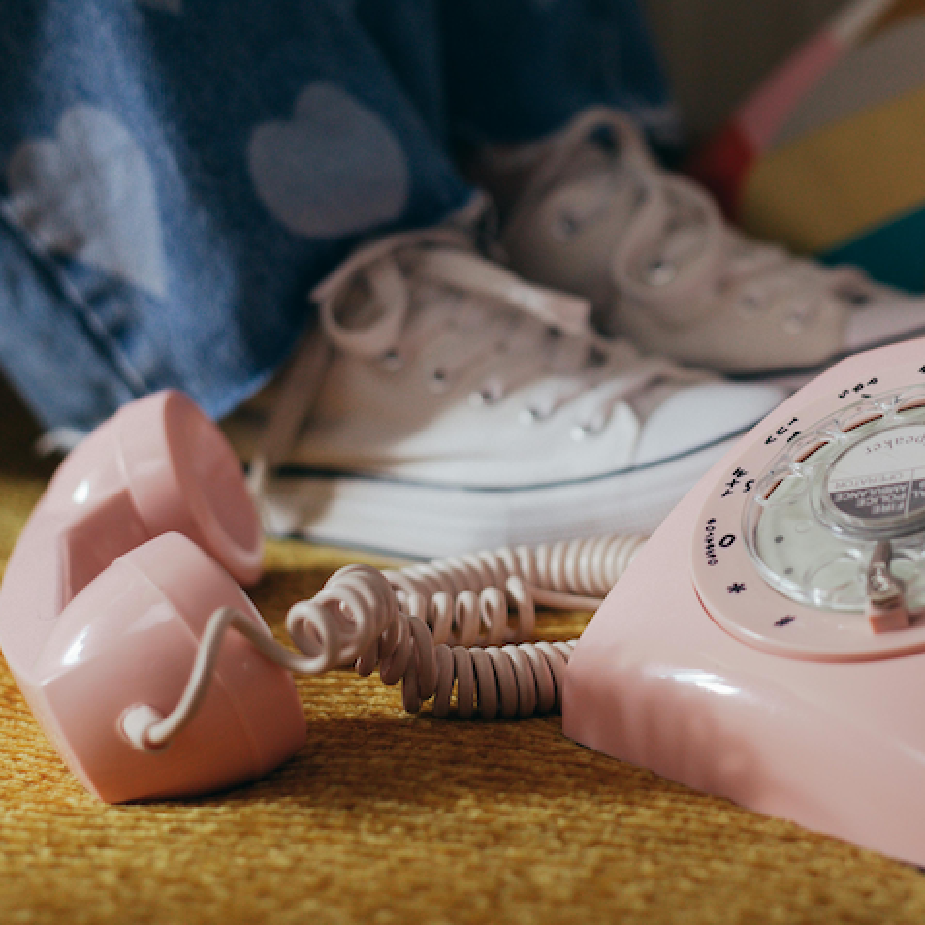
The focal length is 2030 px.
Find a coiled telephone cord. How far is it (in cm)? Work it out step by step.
Location: (425, 633)
Endpoints: (127, 714), (642, 543)
Span in pixels = sqrt((642 - 127)^2 + (714 - 543)^2) = 543 px
True span: about 15.1 cm
Depth = focal length * true span / span in pixels = 2030 * 15.1 / 543 = 56.5 cm
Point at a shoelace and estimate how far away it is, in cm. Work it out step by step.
Location: (452, 338)
Endpoints: (301, 346), (681, 369)
Span in pixels = sqrt((681 - 301)^2 + (369 - 346)^2) = 381 px
True span: about 14.2 cm
Depth = focal length * true span / span in pixels = 2030 * 14.2 / 381 = 75.7 cm
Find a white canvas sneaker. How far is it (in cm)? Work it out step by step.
Location: (474, 412)
Endpoints: (229, 423), (749, 427)
Span in pixels = sqrt((749 - 229)^2 + (427 - 423)^2) = 520 px
True span: about 19.1 cm
Depth = focal length * true span / span in pixels = 2030 * 19.1 / 520 = 74.6 cm
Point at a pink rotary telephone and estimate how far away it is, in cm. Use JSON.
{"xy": [836, 576], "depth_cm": 52.0}
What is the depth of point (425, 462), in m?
0.743
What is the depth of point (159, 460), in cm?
62.0
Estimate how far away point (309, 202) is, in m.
0.736
